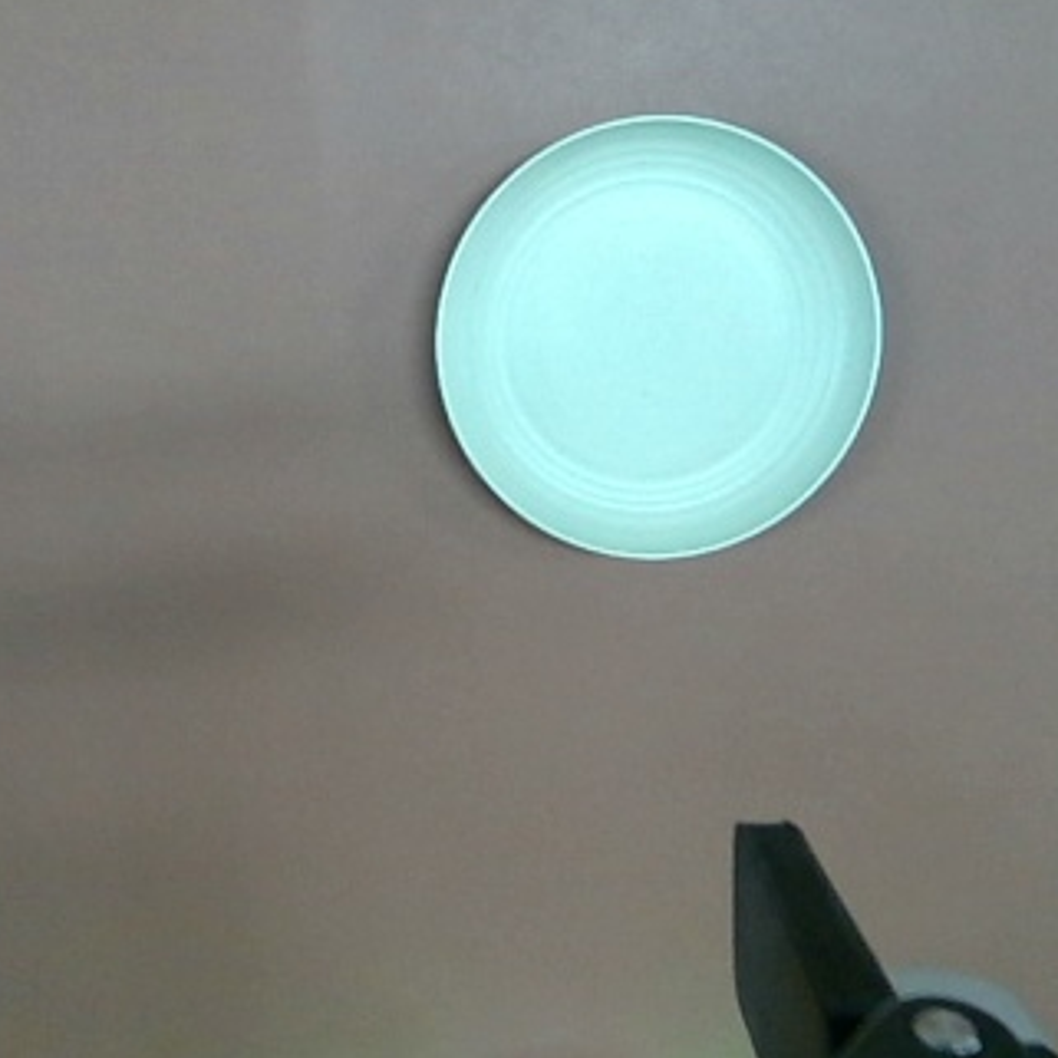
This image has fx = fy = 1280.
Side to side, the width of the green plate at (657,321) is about 22.7 cm.
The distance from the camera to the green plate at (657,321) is 66.3 cm.
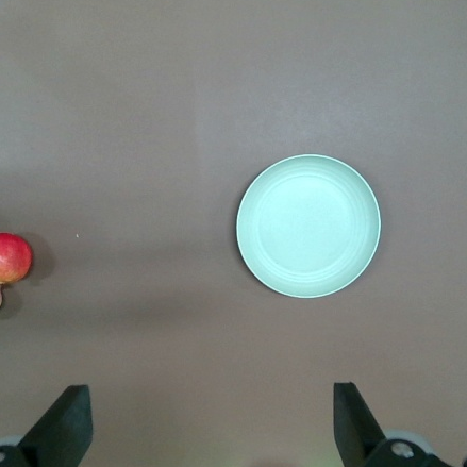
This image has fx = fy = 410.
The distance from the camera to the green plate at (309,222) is 66.3 cm.
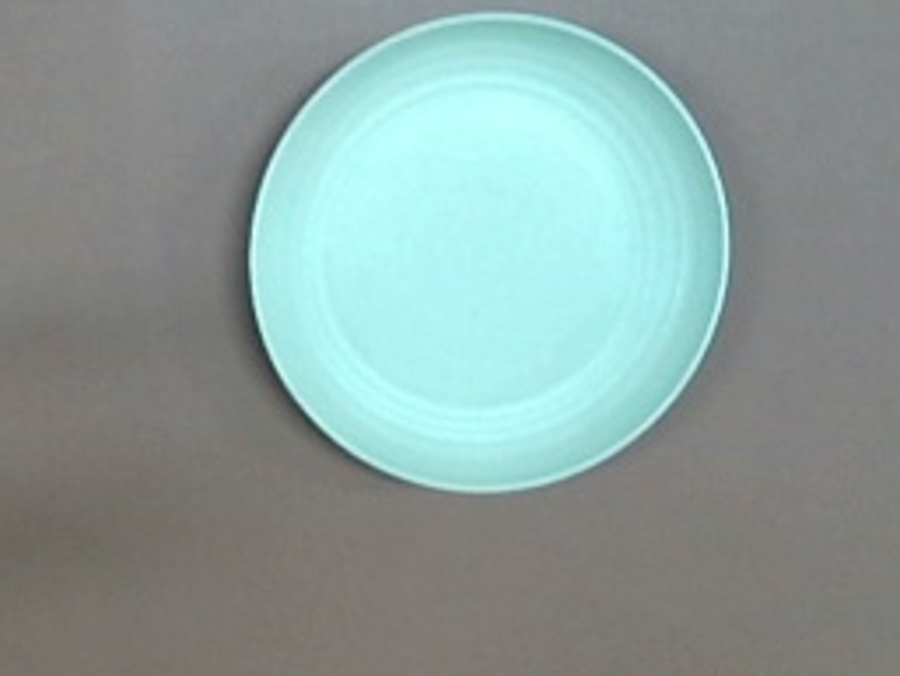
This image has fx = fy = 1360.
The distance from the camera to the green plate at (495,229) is 65.4 cm.
